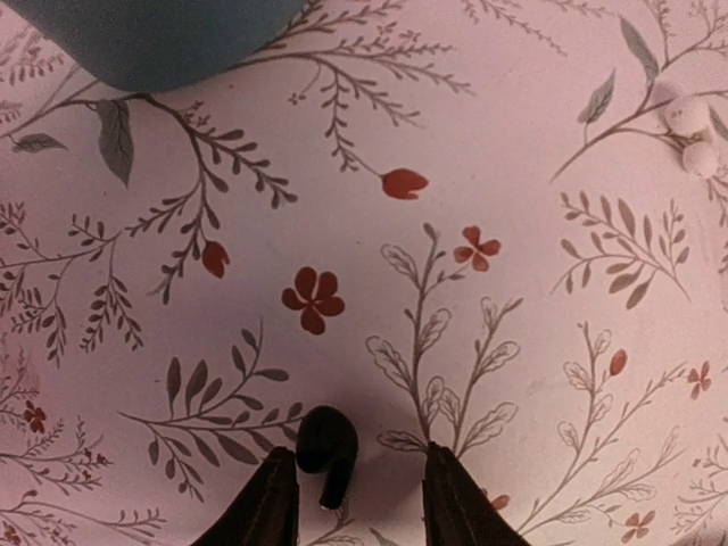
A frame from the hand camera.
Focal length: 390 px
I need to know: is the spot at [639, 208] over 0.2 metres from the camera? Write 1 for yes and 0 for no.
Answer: 0
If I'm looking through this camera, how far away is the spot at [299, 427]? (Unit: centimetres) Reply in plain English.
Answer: Seen from the camera, the spot at [299, 427] lies at a depth of 10 centimetres.
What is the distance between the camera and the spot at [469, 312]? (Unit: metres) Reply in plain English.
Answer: The camera is separated from the spot at [469, 312] by 0.10 metres.
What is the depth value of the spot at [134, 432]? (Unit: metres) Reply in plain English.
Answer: Measured from the camera, the spot at [134, 432] is 0.10 metres away.
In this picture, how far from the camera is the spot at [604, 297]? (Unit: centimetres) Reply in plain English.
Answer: Along the camera's viewing axis, the spot at [604, 297] is 10 centimetres out.
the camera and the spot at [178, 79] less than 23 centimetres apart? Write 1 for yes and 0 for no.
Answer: 1
